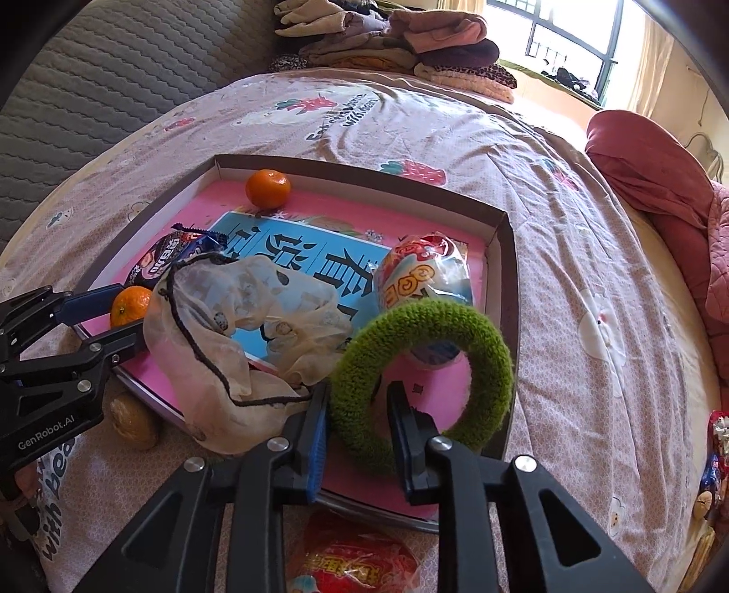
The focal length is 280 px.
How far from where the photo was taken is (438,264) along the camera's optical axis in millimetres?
121

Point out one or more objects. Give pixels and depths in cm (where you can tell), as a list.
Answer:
- red snack packet (361, 559): 6.9 cm
- drawstring bag (246, 337): 15.2 cm
- small wrappers (713, 460)
- cookie packet (175, 257)

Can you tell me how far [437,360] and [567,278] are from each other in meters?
0.174

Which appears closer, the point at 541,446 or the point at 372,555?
the point at 372,555

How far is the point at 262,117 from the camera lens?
349 millimetres

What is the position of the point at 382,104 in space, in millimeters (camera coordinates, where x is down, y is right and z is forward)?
(-387, 36, 395)

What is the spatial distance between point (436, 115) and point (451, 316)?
1.548 feet

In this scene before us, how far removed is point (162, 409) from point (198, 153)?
0.357 metres

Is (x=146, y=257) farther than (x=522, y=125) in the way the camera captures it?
No

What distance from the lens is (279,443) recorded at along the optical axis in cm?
7.7

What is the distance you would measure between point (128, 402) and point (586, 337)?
11.92 inches

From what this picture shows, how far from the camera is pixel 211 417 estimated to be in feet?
0.285

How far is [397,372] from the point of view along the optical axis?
14.5cm

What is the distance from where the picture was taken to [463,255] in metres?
0.200

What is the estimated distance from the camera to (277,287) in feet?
0.388

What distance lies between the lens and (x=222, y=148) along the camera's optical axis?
292 mm

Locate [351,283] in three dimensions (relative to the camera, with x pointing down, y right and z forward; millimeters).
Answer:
(-23, -6, 179)

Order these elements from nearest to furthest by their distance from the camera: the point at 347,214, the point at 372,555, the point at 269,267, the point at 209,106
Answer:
1. the point at 372,555
2. the point at 269,267
3. the point at 347,214
4. the point at 209,106
